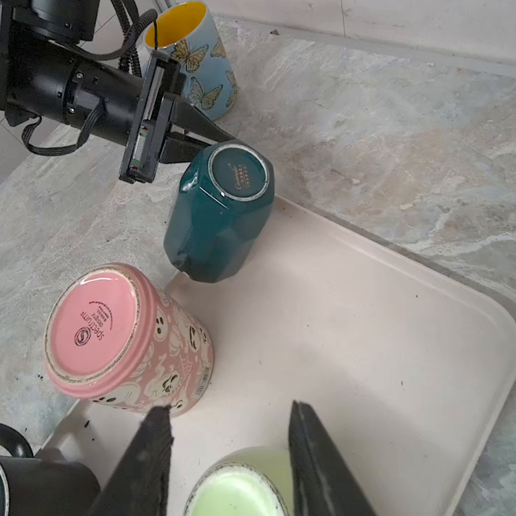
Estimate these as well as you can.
If the camera were focused on the pink mug at pixel (127, 350), would switching to the butterfly mug at pixel (190, 39) mean focusing nearer?
no
If a crop mistakenly cut the part of the beige tray at pixel (338, 325) out of the photo, which half was removed, left or right?
right
